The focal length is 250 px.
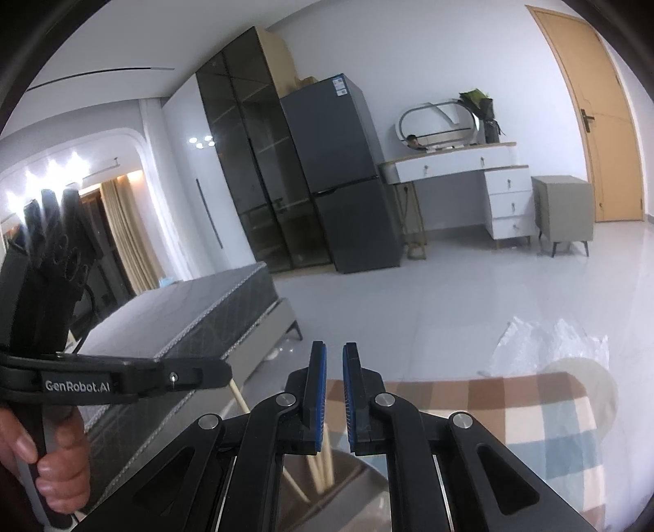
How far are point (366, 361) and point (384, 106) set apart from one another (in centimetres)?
188.6

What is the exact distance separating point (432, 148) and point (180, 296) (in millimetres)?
1991

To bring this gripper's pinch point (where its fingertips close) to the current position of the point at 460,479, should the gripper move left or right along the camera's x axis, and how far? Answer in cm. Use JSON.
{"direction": "right", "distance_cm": 3.4}

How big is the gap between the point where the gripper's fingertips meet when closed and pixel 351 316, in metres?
1.250

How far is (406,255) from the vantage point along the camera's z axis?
6.189ft

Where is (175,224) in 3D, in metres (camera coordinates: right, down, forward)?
(-1.650, -0.630, 2.203)

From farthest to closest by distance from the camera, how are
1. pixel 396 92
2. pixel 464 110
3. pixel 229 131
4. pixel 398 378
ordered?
pixel 229 131
pixel 396 92
pixel 464 110
pixel 398 378

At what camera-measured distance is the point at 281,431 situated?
2.74 inches

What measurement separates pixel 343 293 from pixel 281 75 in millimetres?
1819

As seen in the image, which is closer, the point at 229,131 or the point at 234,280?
the point at 234,280

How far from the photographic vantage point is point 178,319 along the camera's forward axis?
83.7cm

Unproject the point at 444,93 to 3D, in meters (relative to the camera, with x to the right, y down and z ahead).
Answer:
(0.861, -1.488, 1.399)

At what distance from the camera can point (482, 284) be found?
3.992 ft

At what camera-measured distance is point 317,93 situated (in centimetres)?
131.0

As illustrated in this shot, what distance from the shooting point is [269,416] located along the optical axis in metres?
0.072

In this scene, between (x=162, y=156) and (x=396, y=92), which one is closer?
(x=396, y=92)

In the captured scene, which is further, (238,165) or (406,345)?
(238,165)

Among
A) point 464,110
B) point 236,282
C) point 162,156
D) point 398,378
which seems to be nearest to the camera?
point 398,378

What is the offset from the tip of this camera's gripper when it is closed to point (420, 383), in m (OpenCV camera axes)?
(0.152, 0.138, 0.273)

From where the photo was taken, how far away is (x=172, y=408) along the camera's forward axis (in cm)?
61.8

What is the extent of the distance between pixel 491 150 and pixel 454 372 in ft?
4.363

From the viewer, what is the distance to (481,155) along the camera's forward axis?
47.94 inches

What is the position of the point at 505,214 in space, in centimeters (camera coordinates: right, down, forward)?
(113.5, -46.2, 133.1)

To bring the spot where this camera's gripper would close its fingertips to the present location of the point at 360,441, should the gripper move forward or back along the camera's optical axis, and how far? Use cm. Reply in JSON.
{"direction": "back", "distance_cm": 6.2}

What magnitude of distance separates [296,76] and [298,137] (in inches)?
34.86

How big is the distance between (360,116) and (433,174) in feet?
1.953

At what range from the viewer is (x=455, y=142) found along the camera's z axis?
1544mm
